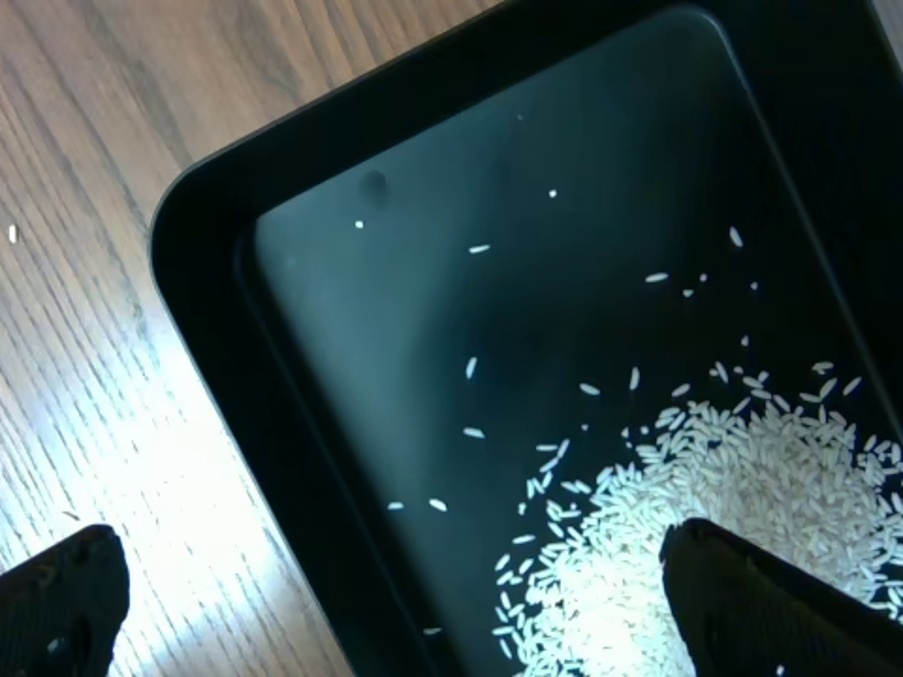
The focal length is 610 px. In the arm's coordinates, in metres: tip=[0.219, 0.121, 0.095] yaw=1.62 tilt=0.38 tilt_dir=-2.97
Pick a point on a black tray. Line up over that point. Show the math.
Black tray: pixel (710, 115)
Where the gripper would land: (403, 420)
Error right in the image ≈ 0.091 m
Error up in the image ≈ 0.095 m
Image right, in the arm's axes = (cos(yaw), sin(yaw)) = (cos(1.62), sin(1.62)) = (-0.049, 0.999)
Image up, in the arm's axes = (-sin(yaw), cos(yaw)) = (-0.999, -0.049)
Move = error right × image right + error up × image up = 0.091 × (-0.049, 0.999) + 0.095 × (-0.999, -0.049) = (-0.099, 0.086) m
New position = tip + move = (0.219, 0.121) + (-0.099, 0.086) = (0.120, 0.207) m
Length of the move = √((-0.099)² + 0.086²) = 0.131 m
Lined up before moving (within 0.02 m)? 0.131 ≥ 0.02, so no
